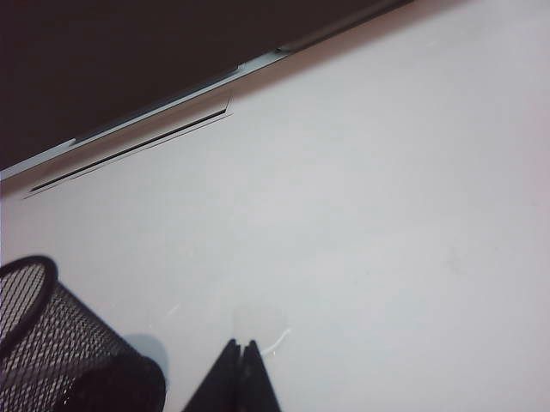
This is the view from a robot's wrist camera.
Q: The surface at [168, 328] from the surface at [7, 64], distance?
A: 63.7 cm.
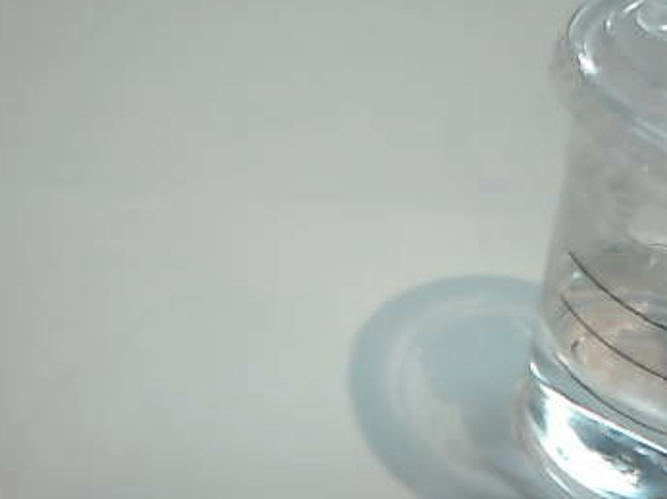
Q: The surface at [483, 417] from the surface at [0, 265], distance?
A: 17.1 cm.
